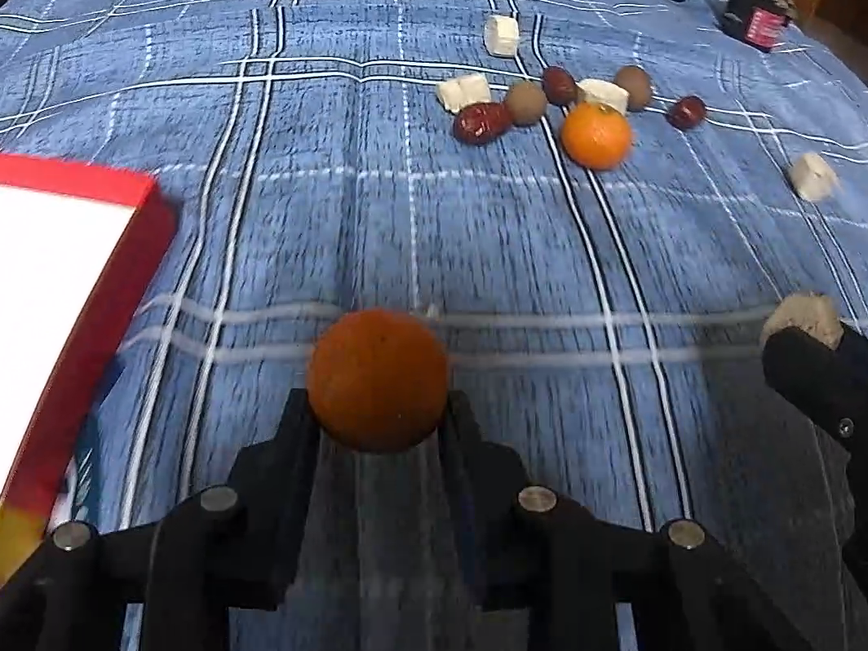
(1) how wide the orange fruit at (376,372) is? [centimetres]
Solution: roughly 3.1 centimetres
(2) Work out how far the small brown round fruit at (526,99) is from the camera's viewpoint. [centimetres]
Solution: roughly 21.4 centimetres
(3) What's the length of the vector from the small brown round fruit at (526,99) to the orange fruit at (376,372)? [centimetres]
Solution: roughly 16.4 centimetres
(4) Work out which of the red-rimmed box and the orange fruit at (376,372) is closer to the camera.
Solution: the orange fruit
